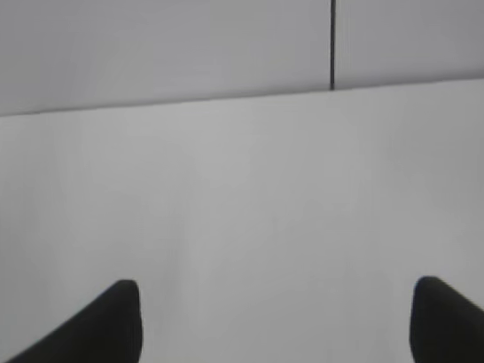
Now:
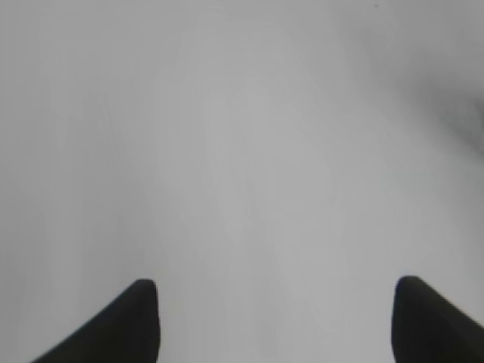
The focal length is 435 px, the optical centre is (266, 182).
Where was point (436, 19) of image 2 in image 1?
out of view
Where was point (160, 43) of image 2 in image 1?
[195, 328]
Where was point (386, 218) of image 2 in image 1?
out of view
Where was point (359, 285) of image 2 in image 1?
out of view
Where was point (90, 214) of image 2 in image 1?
out of view
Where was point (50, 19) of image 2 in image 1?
[75, 274]
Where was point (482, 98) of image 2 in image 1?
out of view
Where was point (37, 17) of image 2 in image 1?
[63, 268]
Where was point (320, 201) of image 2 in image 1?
out of view
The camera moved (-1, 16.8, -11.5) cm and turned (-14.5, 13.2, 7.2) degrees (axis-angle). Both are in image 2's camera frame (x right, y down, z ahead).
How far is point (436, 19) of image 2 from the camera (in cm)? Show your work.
Match in image 1: out of view, so can't triangulate
Depth ≈ 43.7 cm
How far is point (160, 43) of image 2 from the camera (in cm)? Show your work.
Match in image 1: (195, 328)
Lens distortion: small
With the camera's turn undone = (195, 328) rotated by (14.5, -13.2, -7.2) degrees = (106, 232)
Parallax in y = 232 - 43 = 189 px
Pixels from centre = 232 - 182 = 50 px
Depth = (focal length × move down - pixels from centre × move ahead) / parallax = (435 × 16.8 - 50 × (-11.5)) / 189 = (7308 - (-575)) / 189 = 7883 / 189 = 41.7 cm
